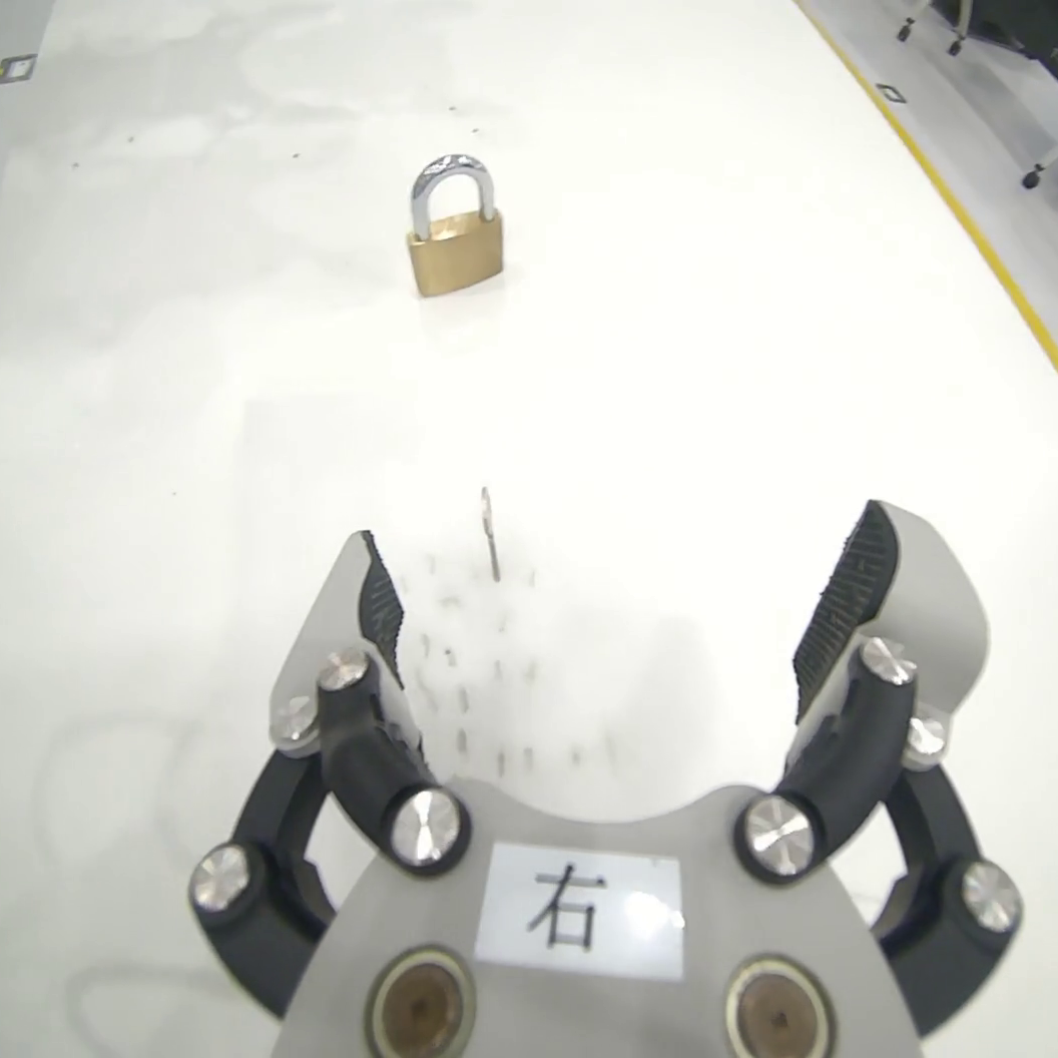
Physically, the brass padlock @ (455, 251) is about 5.9 centimetres in length.
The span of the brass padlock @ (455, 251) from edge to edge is 4.0 centimetres.
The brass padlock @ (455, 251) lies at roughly 21.8 centimetres from the camera.
